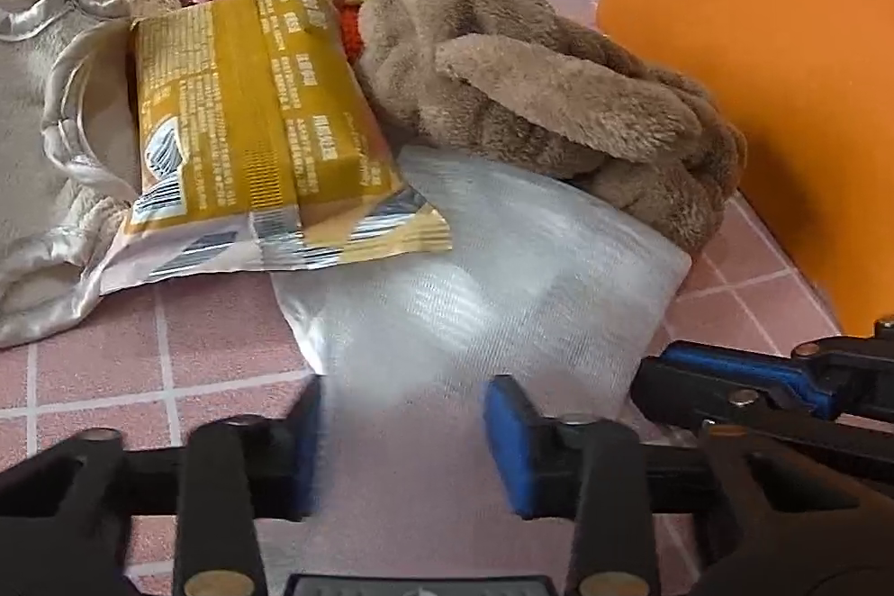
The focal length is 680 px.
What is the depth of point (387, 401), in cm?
16.0
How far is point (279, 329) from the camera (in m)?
0.188
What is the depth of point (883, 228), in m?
0.200
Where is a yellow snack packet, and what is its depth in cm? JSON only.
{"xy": [268, 166], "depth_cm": 16.7}
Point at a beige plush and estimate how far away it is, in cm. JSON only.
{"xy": [478, 68], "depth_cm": 16.9}
